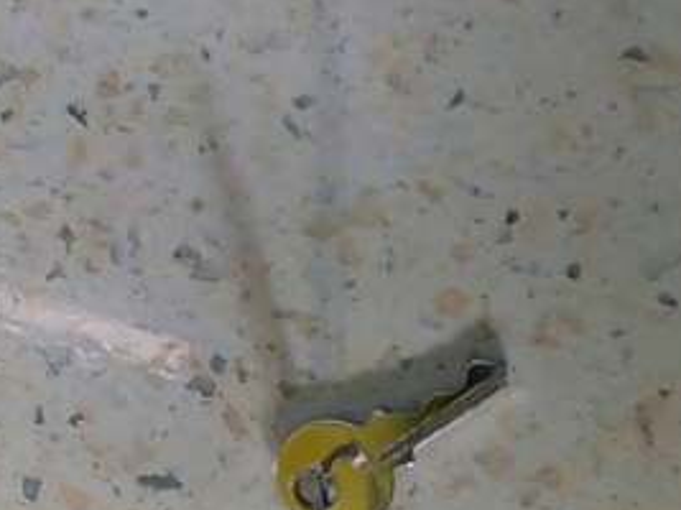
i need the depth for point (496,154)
104 mm

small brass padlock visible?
nope

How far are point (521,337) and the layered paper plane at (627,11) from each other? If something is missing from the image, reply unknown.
unknown

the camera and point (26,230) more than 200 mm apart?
nope

